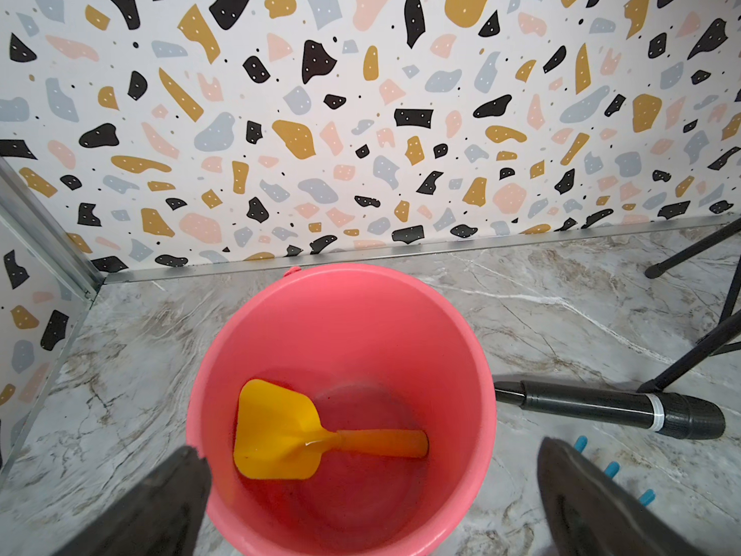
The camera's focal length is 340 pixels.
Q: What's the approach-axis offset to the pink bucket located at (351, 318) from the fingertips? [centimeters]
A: 22.1
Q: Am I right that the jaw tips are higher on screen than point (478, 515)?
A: Yes.
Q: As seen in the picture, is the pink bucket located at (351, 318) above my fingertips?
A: Yes.
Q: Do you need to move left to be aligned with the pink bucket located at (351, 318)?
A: Yes.
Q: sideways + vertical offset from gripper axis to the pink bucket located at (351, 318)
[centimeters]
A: left by 2.2, then down by 11.0
